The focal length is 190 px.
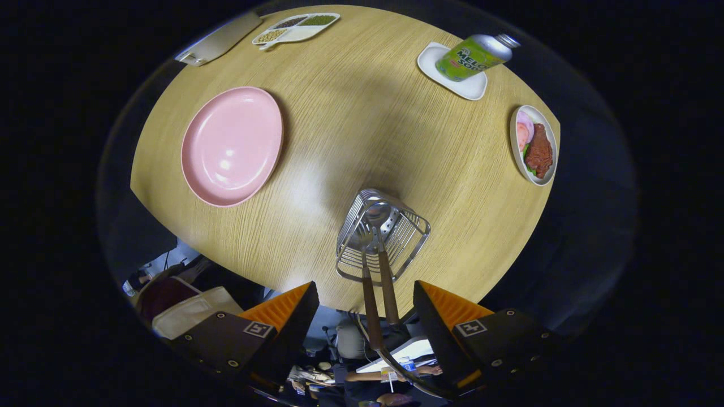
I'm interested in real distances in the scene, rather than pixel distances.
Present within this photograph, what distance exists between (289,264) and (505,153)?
465 mm

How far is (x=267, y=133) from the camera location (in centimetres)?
21.7

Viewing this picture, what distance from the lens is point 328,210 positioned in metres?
0.269

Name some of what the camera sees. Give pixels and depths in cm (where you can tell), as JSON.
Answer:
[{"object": "brown-handled fork", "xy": [367, 282]}, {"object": "wooden table", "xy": [362, 113], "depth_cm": 23.1}, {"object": "round pink plate", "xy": [232, 146], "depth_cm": 21.5}, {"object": "silver wire cutlery holder", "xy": [404, 240]}]

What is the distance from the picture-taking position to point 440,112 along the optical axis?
0.238m

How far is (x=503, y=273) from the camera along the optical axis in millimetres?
363

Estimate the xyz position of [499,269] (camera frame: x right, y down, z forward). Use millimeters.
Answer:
(332, 168, 353)

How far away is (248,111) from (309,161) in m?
0.145

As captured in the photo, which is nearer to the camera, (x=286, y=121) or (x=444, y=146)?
(x=286, y=121)

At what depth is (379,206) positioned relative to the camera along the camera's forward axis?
0.260 metres

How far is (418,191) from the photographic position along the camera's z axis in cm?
27.3

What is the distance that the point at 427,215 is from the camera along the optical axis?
11.27 inches

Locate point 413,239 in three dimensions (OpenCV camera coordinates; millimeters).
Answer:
(78, 55, 297)

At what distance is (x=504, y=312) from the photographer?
6.3 centimetres

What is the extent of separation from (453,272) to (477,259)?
0.062 m

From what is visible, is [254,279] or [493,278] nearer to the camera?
[254,279]

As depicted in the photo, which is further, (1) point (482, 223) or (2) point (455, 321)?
(1) point (482, 223)

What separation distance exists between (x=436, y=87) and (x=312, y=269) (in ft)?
1.355
